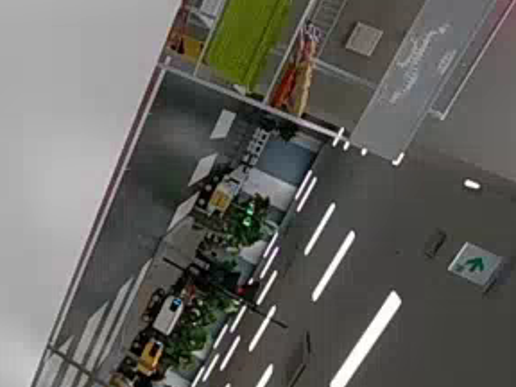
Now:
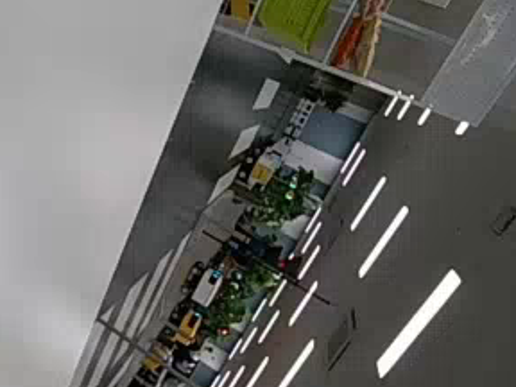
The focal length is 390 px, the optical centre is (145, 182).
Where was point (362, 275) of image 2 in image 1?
[315, 298]
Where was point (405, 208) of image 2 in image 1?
[352, 233]
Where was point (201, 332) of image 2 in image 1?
[163, 361]
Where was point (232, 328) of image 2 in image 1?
[193, 356]
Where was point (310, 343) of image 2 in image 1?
[269, 368]
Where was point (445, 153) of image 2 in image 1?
[384, 181]
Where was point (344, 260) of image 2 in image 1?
[299, 284]
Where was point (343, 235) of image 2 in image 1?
[297, 260]
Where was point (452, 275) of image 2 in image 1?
[393, 296]
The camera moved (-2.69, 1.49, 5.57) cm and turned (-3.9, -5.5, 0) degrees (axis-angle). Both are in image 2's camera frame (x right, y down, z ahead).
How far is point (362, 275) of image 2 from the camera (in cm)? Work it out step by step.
In image 1: (315, 298)
Lens distortion: small
With the camera's turn undone = (315, 298) rotated by (3.9, 5.5, 0) degrees = (358, 274)
Parallax in x = 358 - 362 = -4 px, too small to triangulate
Depth ≈ 556.7 cm
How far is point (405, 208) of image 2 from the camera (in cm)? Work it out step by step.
In image 1: (352, 233)
Lens distortion: small
With the camera's turn undone = (352, 233) rotated by (3.9, 5.5, 0) degrees = (401, 208)
Parallax in x = 401 - 405 = -4 px, too small to triangulate
Depth ≈ 537.0 cm
